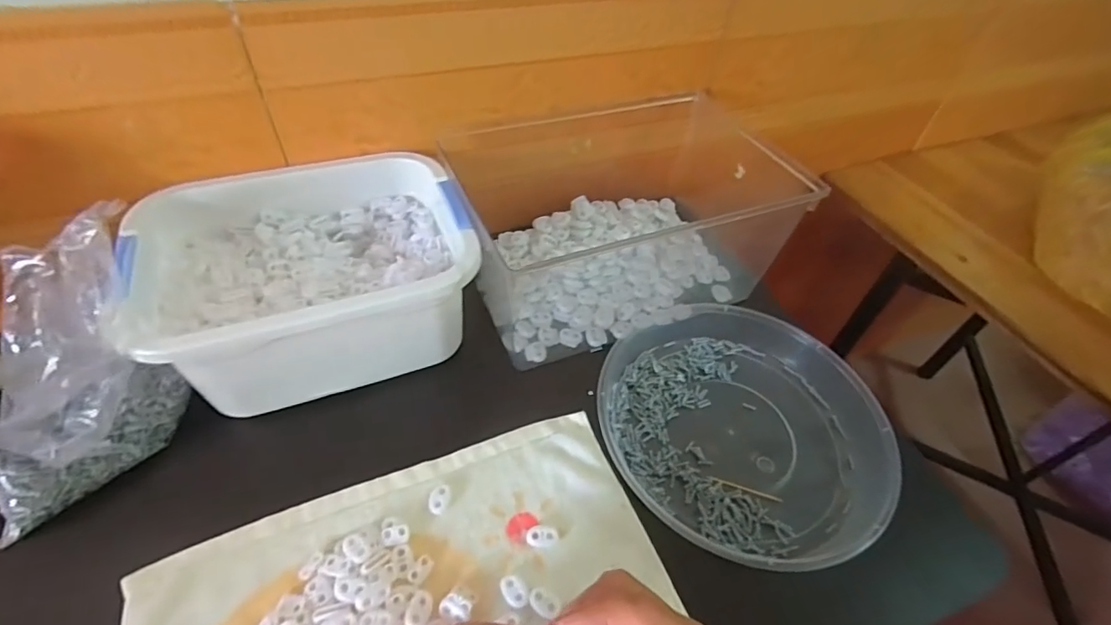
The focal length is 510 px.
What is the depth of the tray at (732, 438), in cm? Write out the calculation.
Opposite edges: (603, 438), (895, 438)
True size ≈ 24.7 cm
Size in the image = 895 − 603 = 292 px
Distance = focal length × true size / size in the image = 510 × 24.7 / 292 = 43.1 cm
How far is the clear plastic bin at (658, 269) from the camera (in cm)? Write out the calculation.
Opposite edges: (478, 289), (828, 189)
True size ≈ 37.9 cm
Size in the image = √((828 − 478)² + (289 − 189)²) = 364 px
Distance = focal length × true size / size in the image = 510 × 37.9 / 364 = 53.1 cm
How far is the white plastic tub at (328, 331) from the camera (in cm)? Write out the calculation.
Opposite edges: (118, 315), (482, 257)
True size ≈ 31.3 cm
Size in the image = √((482 − 118)² + (315 − 257)²) = 369 px
Distance = focal length × true size / size in the image = 510 × 31.3 / 369 = 43.3 cm
